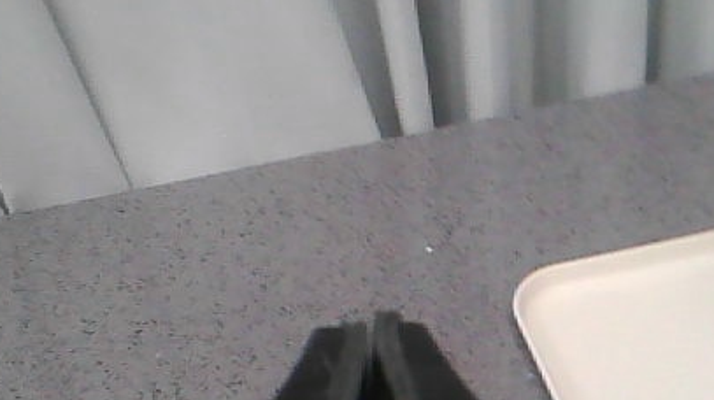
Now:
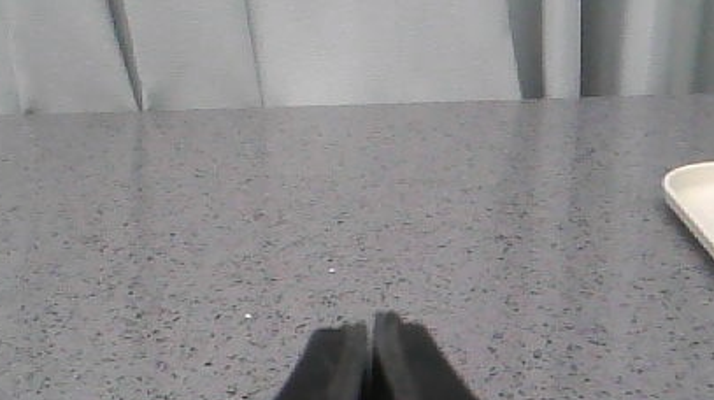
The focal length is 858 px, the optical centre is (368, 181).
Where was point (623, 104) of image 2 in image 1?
[474, 131]
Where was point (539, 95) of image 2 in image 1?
[396, 133]
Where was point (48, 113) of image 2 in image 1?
out of view
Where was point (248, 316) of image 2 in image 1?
out of view
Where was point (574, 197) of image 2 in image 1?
[435, 307]
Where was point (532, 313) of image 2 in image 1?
out of view
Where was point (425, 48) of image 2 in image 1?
[279, 108]
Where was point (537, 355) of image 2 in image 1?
out of view
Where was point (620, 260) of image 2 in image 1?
out of view
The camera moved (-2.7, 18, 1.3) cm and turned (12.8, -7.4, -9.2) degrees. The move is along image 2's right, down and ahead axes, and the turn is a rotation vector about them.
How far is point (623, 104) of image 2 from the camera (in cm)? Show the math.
Same point in image 1: (474, 131)
Lens distortion: small
With the camera's turn undone = (474, 131) rotated by (-12.8, 7.4, 9.2) degrees = (583, 352)
Shift in y = 352 - 104 = 248 px
Pixels from centre = 352 - 181 = 171 px
Depth = (focal length * move down - pixels from centre * move ahead) / shift = (858 * 18 - 171 * 1.3) / 248 = (15444 - 222.3) / 248 = 15221.7 / 248 = 61.4 cm
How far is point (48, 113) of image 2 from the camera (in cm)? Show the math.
Same point in image 1: out of view, so can't triangulate
Depth by eye ≈ 63.5 cm
